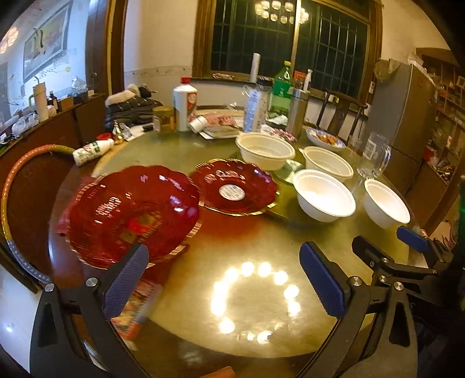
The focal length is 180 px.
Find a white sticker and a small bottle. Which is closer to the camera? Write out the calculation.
White sticker: at (235, 189), depth ≈ 34.4 cm
Small bottle: at (93, 150), depth ≈ 43.3 cm
Depths: 34.4 < 43.3
Closer: white sticker
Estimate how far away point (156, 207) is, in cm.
27.5
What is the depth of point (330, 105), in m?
1.39
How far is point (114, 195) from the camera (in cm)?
25.8
